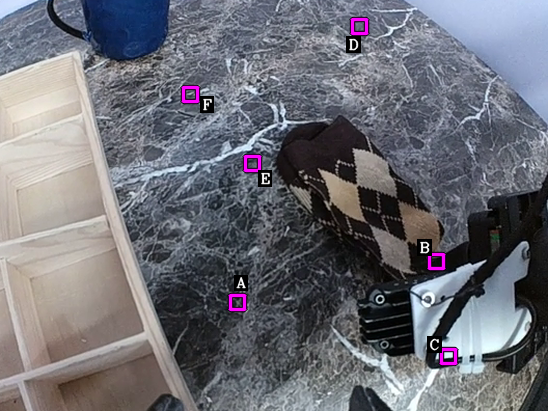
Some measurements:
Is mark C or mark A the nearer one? mark C
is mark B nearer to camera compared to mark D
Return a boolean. True
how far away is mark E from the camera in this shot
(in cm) 28.1
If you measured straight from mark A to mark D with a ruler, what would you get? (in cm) 38.7
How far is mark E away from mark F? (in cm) 9.3
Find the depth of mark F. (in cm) 30.7
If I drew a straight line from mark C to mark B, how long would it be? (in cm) 7.9
